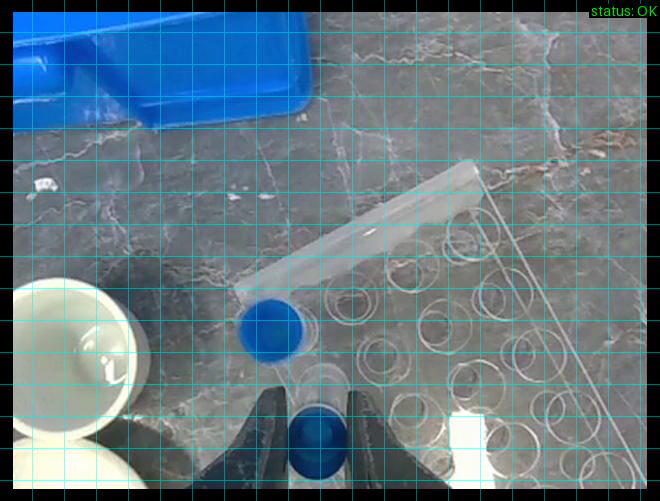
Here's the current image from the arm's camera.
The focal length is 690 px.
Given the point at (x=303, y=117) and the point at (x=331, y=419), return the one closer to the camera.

the point at (x=331, y=419)

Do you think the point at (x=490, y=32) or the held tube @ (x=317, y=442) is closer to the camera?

the held tube @ (x=317, y=442)

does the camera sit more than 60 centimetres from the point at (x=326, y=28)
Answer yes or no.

no

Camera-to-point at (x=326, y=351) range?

around 21.7 centimetres

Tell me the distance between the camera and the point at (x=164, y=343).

around 22.1 centimetres

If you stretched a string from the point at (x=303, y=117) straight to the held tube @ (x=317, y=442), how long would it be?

around 13.1 centimetres

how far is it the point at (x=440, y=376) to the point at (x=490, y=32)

around 11.5 centimetres

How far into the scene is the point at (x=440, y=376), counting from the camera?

around 21.5 centimetres

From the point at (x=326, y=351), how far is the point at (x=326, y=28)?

around 10.8 centimetres

